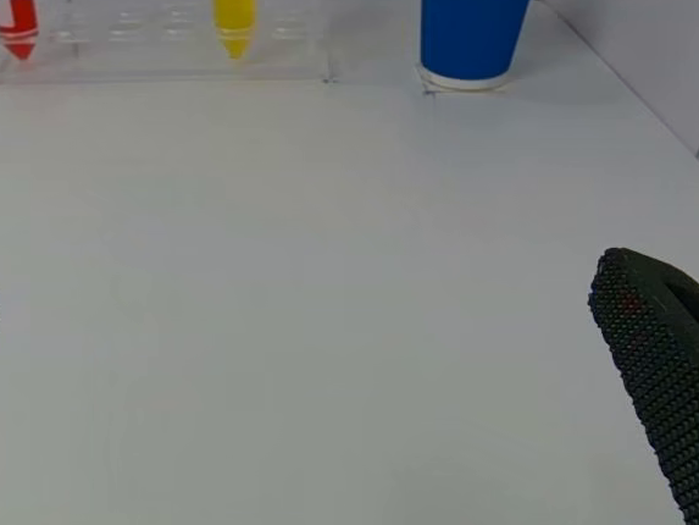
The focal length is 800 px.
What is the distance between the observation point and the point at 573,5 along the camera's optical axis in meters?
0.654

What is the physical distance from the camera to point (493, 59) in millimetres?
531

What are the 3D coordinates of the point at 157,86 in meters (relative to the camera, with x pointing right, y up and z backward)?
(-0.130, 0.118, -0.529)

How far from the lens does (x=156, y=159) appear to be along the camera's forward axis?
446 mm

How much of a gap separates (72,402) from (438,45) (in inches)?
13.63

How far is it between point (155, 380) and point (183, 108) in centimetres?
25.0

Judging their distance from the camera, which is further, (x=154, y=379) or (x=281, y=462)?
(x=154, y=379)

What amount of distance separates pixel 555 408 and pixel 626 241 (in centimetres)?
13.2

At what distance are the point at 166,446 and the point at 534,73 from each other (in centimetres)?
40.4

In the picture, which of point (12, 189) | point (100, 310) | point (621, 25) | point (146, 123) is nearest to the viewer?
point (100, 310)

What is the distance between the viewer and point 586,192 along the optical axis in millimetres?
443

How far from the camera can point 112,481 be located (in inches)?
10.14

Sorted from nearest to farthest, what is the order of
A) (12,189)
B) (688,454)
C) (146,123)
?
1. (688,454)
2. (12,189)
3. (146,123)

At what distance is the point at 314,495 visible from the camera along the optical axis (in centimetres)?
26.2

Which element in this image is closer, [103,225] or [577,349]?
[577,349]

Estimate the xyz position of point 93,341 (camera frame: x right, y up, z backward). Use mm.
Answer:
(-106, -32, -316)

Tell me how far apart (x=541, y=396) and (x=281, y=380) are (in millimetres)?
98

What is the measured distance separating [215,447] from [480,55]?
34.2 centimetres

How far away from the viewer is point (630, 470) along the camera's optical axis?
28.3 centimetres

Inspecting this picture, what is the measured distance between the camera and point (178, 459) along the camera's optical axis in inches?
10.57

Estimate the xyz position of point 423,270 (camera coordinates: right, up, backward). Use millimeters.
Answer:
(32, -4, -373)

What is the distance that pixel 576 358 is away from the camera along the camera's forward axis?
0.330m

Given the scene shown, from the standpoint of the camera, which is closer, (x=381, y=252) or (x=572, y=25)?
(x=381, y=252)
